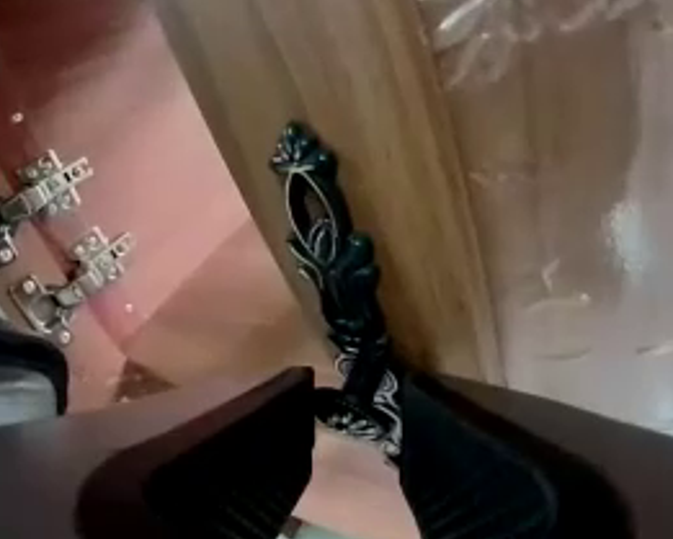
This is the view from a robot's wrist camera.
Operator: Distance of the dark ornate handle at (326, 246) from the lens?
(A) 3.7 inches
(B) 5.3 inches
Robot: A
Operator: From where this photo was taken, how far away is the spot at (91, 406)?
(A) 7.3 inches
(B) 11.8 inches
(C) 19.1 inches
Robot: B
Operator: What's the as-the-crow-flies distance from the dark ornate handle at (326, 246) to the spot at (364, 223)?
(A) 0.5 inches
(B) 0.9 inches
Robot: A
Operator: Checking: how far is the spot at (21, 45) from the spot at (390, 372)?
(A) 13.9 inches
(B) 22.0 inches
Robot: A
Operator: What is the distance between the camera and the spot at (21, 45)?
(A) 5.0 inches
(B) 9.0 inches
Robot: B
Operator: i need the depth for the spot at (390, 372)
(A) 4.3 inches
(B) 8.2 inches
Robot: A
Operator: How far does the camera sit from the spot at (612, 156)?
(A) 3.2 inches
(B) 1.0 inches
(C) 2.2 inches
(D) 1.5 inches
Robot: C
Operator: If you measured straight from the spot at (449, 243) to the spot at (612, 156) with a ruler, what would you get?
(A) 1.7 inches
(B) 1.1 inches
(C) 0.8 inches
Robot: A
